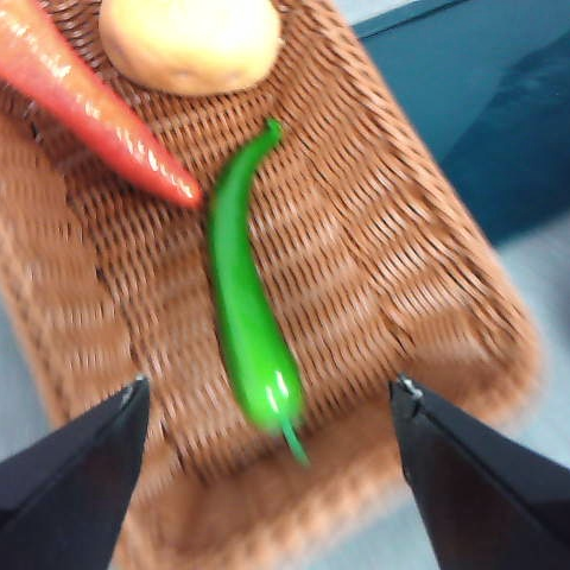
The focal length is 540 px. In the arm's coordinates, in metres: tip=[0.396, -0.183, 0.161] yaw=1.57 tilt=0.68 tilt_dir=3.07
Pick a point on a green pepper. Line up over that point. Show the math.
Green pepper: at (246, 298)
Spot straight below the gripper: (259, 424)
Offset right in the image ≈ -0.006 m
Offset up in the image ≈ 0.056 m
Image right, in the arm's axes = (cos(yaw), sin(yaw)) = (cos(1.57), sin(1.57)) = (0.001, 1.000)
Image up, in the arm's axes = (-sin(yaw), cos(yaw)) = (-1.000, 0.001)
Move = offset right × image right + offset up × image up = -0.006 × (0.001, 1.000) + 0.056 × (-1.000, 0.001) = (-0.056, -0.006) m
New position = tip + move = (0.396, -0.183) + (-0.056, -0.006) = (0.340, -0.189) m
Distance to move = √((-0.056)² + (-0.006)²) = 0.056 m
Lined up before the move (within 0.02 m)? 0.056 ≥ 0.02, so no
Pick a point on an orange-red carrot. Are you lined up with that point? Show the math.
Orange-red carrot: at (62, 89)
Spot straight below the gripper: (259, 424)
Offset right in the image ≈ -0.092 m
Offset up in the image ≈ 0.150 m
Image right, in the arm's axes = (cos(yaw), sin(yaw)) = (cos(1.57), sin(1.57)) = (0.001, 1.000)
Image up, in the arm's axes = (-sin(yaw), cos(yaw)) = (-1.000, 0.001)
Move = offset right × image right + offset up × image up = -0.092 × (0.001, 1.000) + 0.150 × (-1.000, 0.001) = (-0.150, -0.092) m
New position = tip + move = (0.396, -0.183) + (-0.150, -0.092) = (0.246, -0.275) m
Distance to move = √((-0.150)² + (-0.092)²) = 0.176 m
Lined up (within 0.02 m)? 0.176 ≥ 0.02, so no
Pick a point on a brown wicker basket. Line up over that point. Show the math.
Brown wicker basket: at (393, 273)
Spot straight below the gripper: (259, 424)
Offset right in the image ≈ 0.068 m
Offset up in the image ≈ 0.076 m
Image right, in the arm's axes = (cos(yaw), sin(yaw)) = (cos(1.57), sin(1.57)) = (0.001, 1.000)
Image up, in the arm's axes = (-sin(yaw), cos(yaw)) = (-1.000, 0.001)
Move = offset right × image right + offset up × image up = 0.068 × (0.001, 1.000) + 0.076 × (-1.000, 0.001) = (-0.076, 0.068) m
New position = tip + move = (0.396, -0.183) + (-0.076, 0.068) = (0.320, -0.115) m
Distance to move = √((-0.076)² + 0.068²) = 0.102 m
Lined up before the move (within 0.02 m)? 0.102 ≥ 0.02, so no
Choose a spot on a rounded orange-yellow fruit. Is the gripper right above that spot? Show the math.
Rounded orange-yellow fruit: at (189, 43)
Spot straight below the gripper: (259, 424)
Offset right in the image ≈ -0.035 m
Offset up in the image ≈ 0.176 m
Image right, in the arm's axes = (cos(yaw), sin(yaw)) = (cos(1.57), sin(1.57)) = (0.001, 1.000)
Image up, in the arm's axes = (-sin(yaw), cos(yaw)) = (-1.000, 0.001)
Move = offset right × image right + offset up × image up = -0.035 × (0.001, 1.000) + 0.176 × (-1.000, 0.001) = (-0.176, -0.035) m
New position = tip + move = (0.396, -0.183) + (-0.176, -0.035) = (0.220, -0.218) m
Distance to move = √((-0.176)² + (-0.035)²) = 0.179 m
Lined up (within 0.02 m)? 0.179 ≥ 0.02, so no
